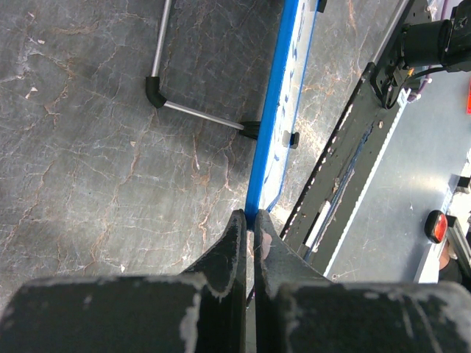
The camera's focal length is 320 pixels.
TCP lateral offset to the blue-edged white whiteboard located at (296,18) (meters) = right by 0.020
